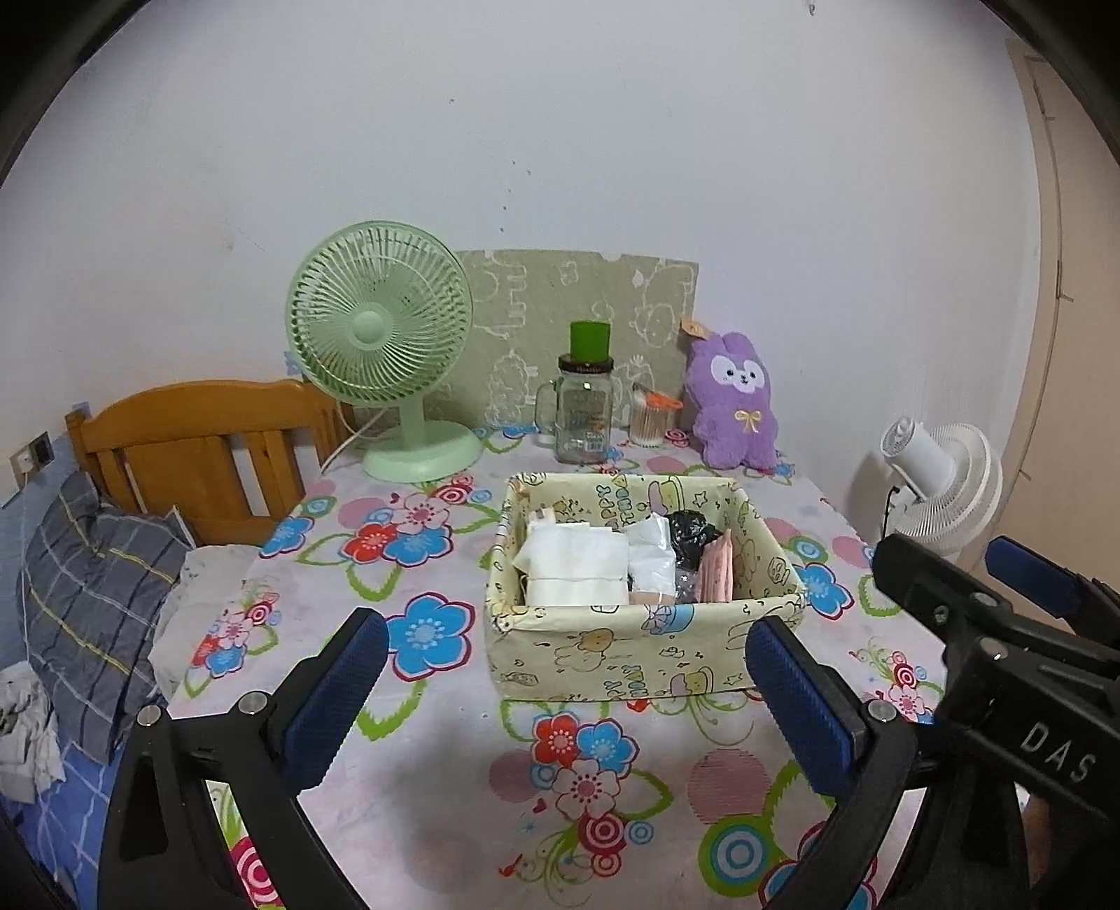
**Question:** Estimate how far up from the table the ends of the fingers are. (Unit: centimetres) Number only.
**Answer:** 17.1

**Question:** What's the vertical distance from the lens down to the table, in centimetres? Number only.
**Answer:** 26.7

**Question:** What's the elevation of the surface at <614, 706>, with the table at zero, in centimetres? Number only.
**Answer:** 0.0

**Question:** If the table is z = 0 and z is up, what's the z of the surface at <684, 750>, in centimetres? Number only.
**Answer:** 0.0

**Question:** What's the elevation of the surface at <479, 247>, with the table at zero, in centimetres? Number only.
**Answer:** 28.9

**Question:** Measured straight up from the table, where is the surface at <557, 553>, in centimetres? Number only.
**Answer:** 9.4

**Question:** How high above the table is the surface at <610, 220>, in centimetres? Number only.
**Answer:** 33.3

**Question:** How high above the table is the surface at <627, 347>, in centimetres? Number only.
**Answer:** 13.2

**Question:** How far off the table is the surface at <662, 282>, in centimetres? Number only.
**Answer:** 24.3

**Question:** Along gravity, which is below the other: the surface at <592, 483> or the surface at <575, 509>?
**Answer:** surface at <575, 509>

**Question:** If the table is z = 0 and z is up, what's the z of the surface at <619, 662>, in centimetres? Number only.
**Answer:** 5.4

